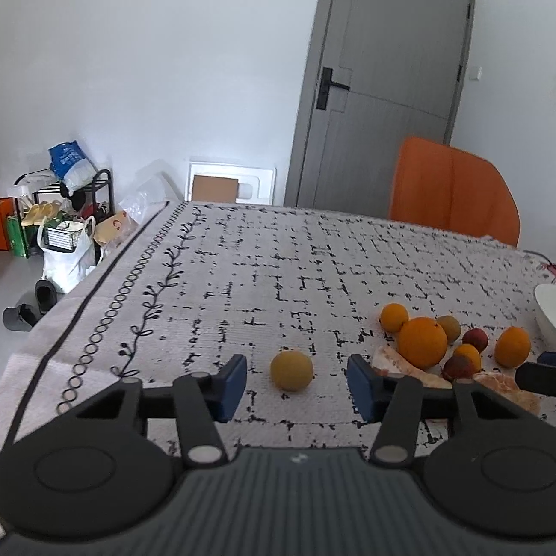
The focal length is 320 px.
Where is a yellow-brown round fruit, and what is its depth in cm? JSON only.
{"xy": [291, 370], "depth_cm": 19.6}
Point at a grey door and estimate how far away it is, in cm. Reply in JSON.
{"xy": [388, 99], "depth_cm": 144.9}
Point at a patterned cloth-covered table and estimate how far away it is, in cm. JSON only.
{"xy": [259, 274], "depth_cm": 31.5}
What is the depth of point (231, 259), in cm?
33.4
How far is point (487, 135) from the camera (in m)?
1.249
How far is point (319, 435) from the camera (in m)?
0.177
